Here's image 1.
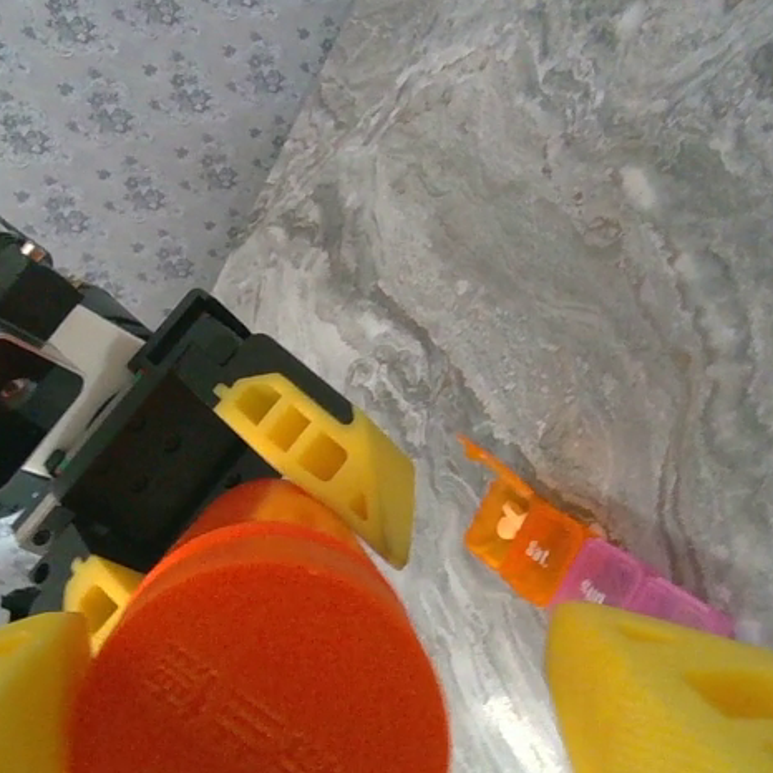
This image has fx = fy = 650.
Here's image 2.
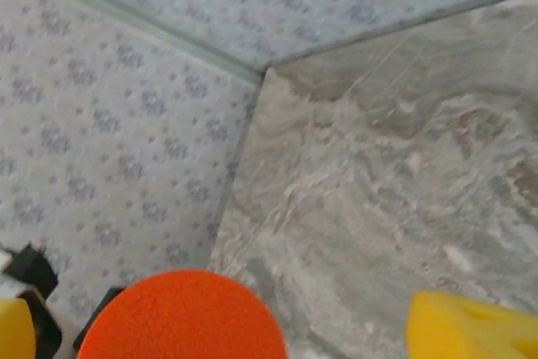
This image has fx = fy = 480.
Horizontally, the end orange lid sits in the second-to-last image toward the left.
